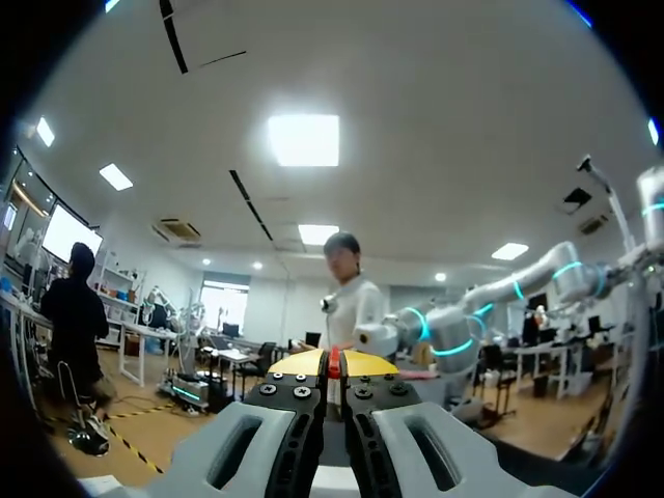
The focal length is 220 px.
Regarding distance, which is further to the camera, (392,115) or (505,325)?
(505,325)

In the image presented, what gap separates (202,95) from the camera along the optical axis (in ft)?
3.791

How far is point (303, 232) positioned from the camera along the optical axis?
3284 mm

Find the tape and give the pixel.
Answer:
[334, 358]

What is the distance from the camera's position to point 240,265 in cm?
461.9

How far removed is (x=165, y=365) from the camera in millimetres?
2632

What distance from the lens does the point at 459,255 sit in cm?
373.4

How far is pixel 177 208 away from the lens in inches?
104.59

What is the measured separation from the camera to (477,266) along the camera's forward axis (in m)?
4.030

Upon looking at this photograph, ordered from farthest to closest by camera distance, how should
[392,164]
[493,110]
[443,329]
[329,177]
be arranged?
[329,177] → [392,164] → [493,110] → [443,329]

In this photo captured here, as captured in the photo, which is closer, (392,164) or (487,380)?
(392,164)

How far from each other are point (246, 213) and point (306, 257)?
1.573 metres

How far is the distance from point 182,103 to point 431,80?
1975mm

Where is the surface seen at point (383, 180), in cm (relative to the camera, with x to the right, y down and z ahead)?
(48.1, -79.8, 216.1)

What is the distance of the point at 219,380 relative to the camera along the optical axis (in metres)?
2.015

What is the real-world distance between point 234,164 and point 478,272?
512.6cm

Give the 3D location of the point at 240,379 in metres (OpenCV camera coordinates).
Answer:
(-1.747, 2.213, 3.245)

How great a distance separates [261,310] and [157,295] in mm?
3097
